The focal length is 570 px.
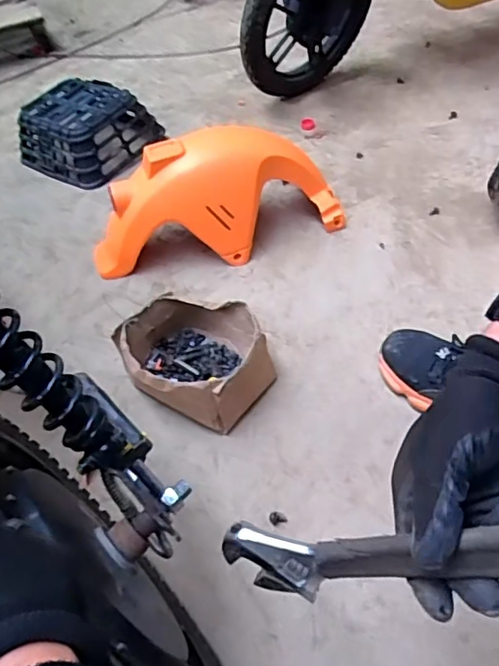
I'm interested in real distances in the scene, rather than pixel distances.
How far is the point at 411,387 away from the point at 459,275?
0.910 feet

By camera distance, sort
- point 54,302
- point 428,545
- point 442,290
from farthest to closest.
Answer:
1. point 54,302
2. point 442,290
3. point 428,545

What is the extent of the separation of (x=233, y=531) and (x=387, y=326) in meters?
0.535

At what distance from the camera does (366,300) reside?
0.923 metres

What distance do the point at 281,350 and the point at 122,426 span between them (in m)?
0.399

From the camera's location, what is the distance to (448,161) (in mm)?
1165

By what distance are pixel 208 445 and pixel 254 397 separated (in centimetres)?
9.0

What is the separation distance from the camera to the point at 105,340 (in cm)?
94.2

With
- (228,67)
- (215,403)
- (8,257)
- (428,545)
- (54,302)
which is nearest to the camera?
(428,545)

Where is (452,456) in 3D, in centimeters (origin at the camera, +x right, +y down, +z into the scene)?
(11.0, 6.7, 30.9)

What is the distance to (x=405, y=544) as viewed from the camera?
13.16 inches

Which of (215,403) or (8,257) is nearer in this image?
(215,403)

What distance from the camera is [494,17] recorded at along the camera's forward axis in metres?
1.622

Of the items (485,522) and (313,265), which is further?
(313,265)

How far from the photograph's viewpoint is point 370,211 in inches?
42.73

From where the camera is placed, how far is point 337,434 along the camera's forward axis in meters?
0.753

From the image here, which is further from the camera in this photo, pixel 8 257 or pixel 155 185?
pixel 8 257

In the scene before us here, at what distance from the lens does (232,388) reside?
738mm

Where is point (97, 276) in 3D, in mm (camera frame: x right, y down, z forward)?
(-285, -105, 1057)

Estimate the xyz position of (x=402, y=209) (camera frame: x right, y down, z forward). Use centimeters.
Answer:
(29.1, -23.5, 108.0)

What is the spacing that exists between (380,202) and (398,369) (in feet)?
1.486

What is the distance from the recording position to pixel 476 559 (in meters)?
0.306

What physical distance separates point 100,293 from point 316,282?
389 millimetres
